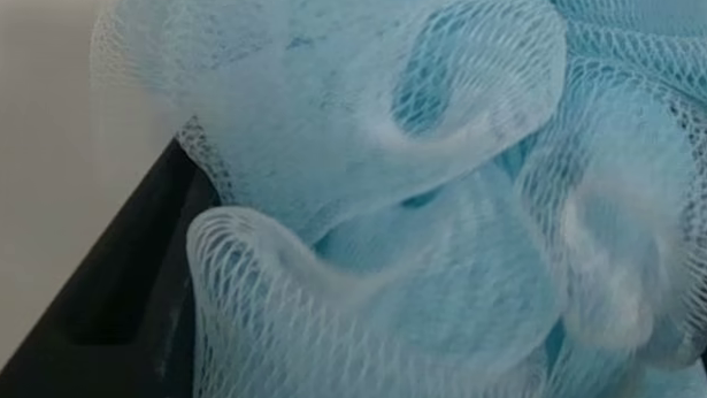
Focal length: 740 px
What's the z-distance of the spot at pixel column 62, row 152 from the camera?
About 241mm.
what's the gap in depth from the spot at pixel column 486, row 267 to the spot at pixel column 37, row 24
About 159mm.
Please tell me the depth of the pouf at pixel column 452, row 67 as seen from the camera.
About 90mm.
